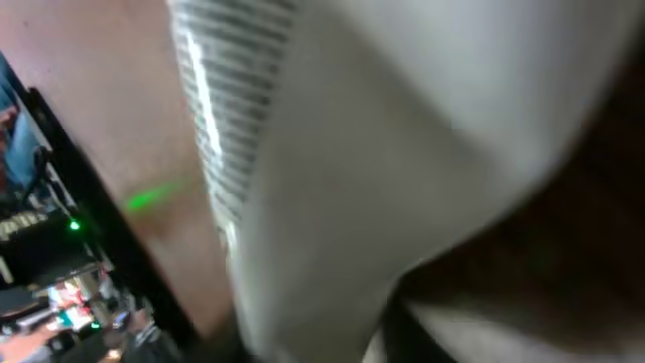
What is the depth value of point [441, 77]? approx. 0.056 m
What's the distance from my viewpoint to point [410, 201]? approx. 0.064 m
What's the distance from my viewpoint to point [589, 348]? approx. 0.066 m
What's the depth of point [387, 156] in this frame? approx. 0.062 m
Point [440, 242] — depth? approx. 0.068 m
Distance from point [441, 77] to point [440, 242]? approx. 0.033 m
